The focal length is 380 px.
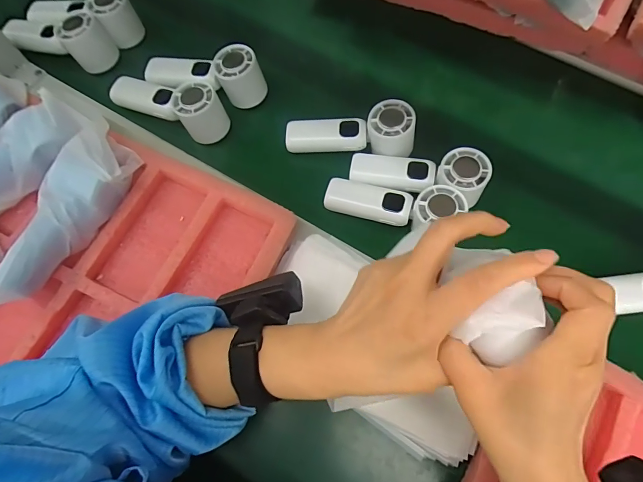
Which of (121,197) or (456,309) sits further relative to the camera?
(121,197)

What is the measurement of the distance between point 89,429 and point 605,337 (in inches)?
11.89

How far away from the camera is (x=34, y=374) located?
27.2cm

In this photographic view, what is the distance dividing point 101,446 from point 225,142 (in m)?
0.379

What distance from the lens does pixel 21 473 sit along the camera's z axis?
0.190 m

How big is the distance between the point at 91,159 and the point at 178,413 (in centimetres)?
27.8

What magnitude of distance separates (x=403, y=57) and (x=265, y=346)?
52.0 cm

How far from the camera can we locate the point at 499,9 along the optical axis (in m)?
0.517

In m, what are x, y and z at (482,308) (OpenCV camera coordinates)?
(0.091, 0.038, 0.217)

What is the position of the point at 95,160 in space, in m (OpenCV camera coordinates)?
(-0.235, -0.084, 0.397)

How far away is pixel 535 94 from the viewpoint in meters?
0.606

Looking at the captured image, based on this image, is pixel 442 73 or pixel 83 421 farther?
pixel 442 73

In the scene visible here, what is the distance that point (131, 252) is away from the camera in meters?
0.428

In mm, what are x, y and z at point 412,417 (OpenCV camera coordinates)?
(88, 171, 372)

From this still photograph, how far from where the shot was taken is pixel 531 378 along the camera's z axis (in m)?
0.212

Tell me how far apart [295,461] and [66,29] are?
58.3cm

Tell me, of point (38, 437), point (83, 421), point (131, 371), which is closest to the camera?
point (38, 437)

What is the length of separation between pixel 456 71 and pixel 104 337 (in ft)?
2.000

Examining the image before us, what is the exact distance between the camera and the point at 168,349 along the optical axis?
28.5 centimetres

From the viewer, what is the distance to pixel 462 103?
636 mm

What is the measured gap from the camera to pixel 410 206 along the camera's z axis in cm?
42.8

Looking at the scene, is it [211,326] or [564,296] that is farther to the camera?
[211,326]

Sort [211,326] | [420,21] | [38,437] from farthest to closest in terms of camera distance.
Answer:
[420,21]
[211,326]
[38,437]
